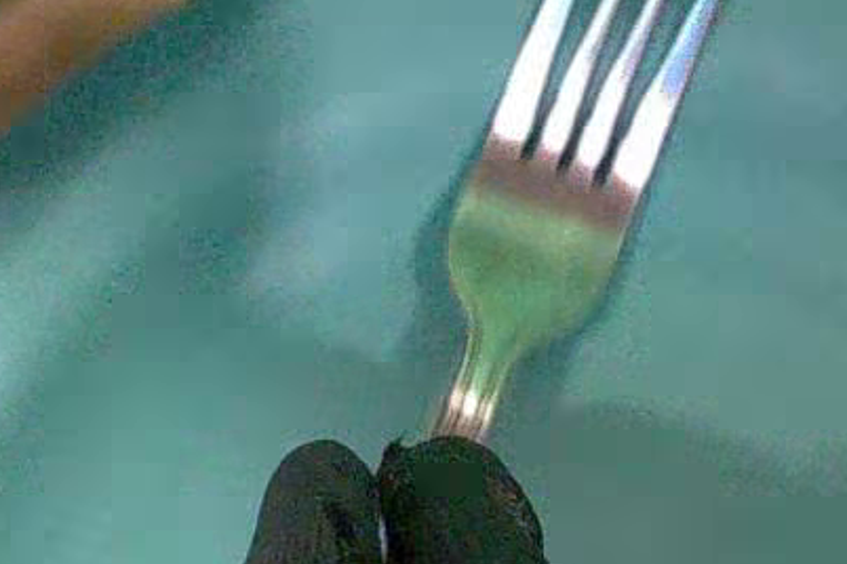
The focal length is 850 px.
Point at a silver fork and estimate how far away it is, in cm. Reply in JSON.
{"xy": [559, 175], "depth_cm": 11.5}
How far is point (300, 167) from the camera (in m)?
0.122
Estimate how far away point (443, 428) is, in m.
0.119
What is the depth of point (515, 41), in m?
0.114
